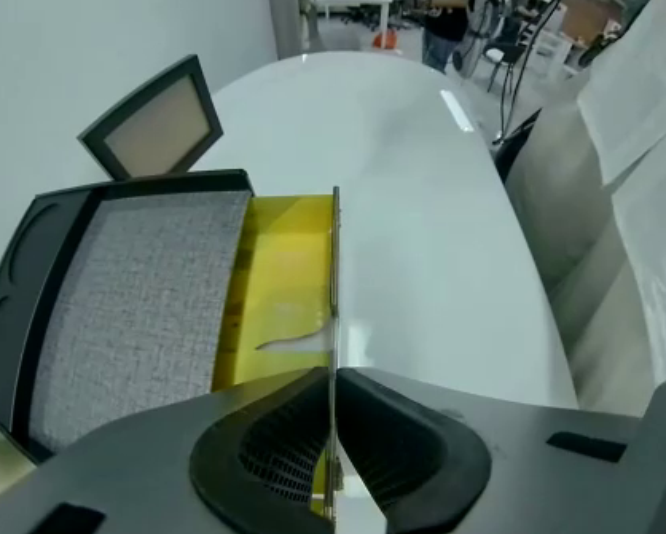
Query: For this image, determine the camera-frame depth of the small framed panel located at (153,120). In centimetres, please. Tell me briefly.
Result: Estimated at 18.4 cm.
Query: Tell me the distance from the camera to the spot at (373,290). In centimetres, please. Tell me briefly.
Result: 19.0 cm from the camera.
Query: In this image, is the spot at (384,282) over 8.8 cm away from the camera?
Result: Yes
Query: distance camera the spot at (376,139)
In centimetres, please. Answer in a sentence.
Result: I'd say 27.7 cm.
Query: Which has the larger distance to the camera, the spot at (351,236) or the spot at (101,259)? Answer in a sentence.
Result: The spot at (351,236) is the more distant one.
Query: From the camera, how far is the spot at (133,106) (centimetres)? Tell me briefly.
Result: 15.6 cm.
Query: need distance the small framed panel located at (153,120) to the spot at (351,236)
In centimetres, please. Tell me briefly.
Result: Close to 23.3 cm.
